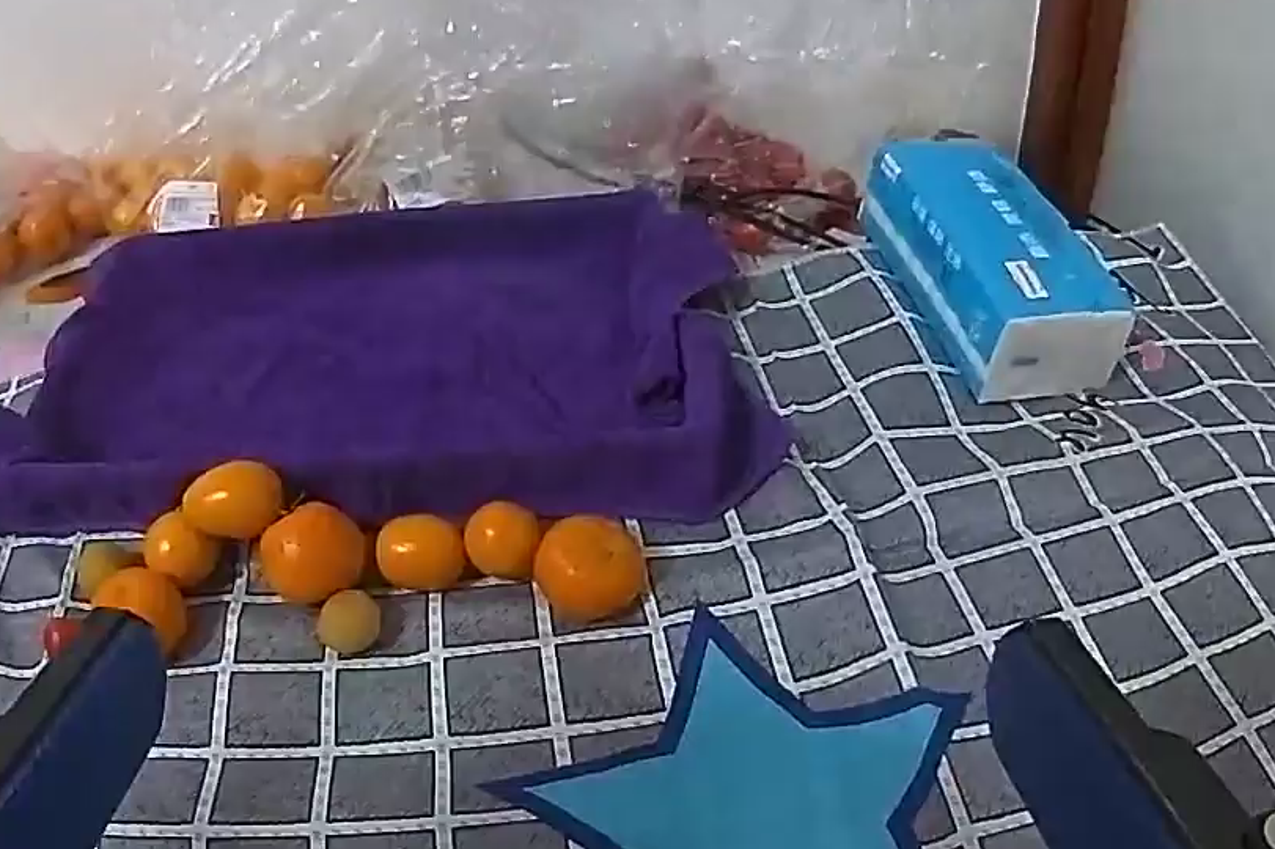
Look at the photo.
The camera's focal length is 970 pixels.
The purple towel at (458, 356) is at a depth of 0.499 metres.
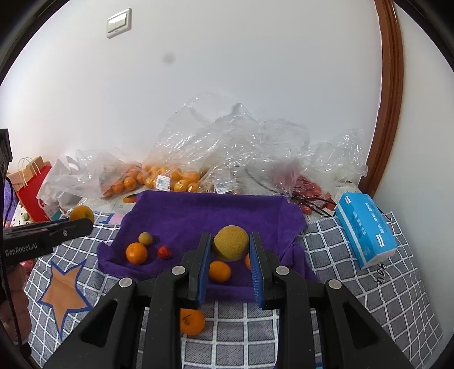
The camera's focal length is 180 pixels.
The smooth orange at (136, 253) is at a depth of 0.258 metres.
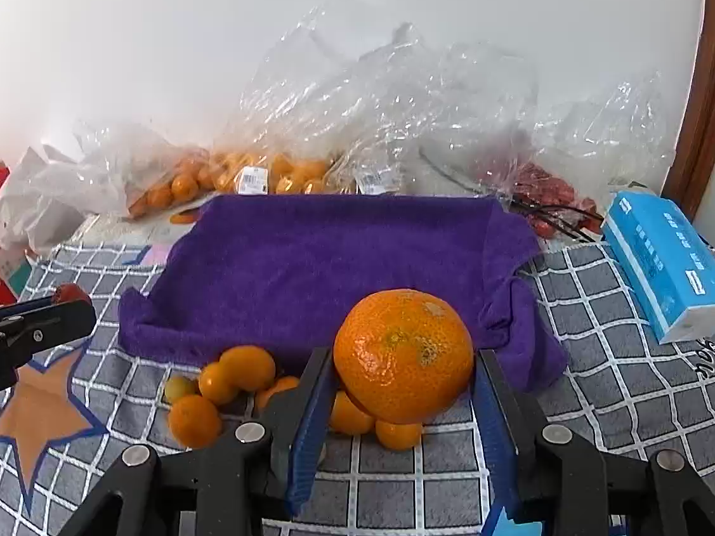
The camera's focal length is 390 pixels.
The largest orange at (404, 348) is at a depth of 0.103 metres.
